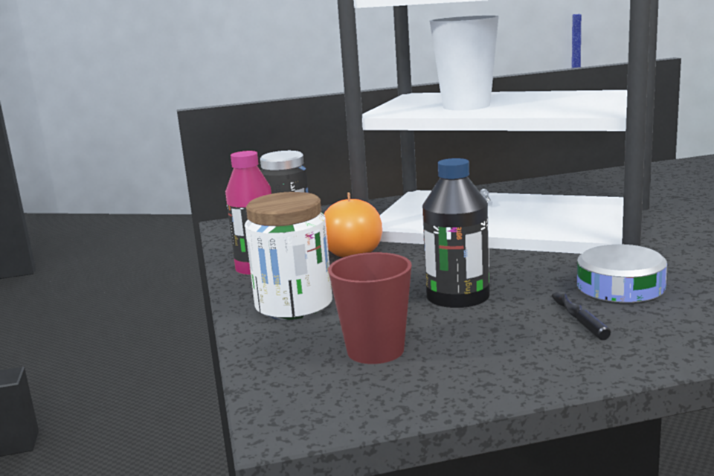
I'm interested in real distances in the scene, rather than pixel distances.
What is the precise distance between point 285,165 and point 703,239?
1.702 feet

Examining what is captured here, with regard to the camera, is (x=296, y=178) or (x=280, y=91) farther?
(x=280, y=91)

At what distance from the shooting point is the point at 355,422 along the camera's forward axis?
60.4 centimetres

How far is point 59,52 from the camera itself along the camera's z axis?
14.763ft

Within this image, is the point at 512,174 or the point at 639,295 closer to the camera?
the point at 639,295

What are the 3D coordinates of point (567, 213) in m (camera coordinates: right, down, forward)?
(0.269, -0.032, 1.017)

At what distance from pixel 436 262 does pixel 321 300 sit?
12.0 cm

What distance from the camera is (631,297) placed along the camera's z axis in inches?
30.13

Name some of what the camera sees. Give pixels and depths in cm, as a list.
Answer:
- bottle (456,239): 77.1 cm
- jar (288,255): 76.8 cm

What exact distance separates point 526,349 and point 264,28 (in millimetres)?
3696

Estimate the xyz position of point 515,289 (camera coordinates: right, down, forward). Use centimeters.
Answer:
(16.4, 5.4, 82.8)

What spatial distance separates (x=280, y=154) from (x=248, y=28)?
328.2cm

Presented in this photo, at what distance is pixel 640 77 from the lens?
0.822 meters

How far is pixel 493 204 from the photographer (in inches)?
42.46

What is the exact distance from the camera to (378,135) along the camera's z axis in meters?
1.422

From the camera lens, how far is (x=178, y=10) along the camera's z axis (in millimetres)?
4233

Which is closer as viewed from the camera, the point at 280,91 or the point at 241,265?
the point at 241,265

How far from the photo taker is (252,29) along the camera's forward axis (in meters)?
4.161
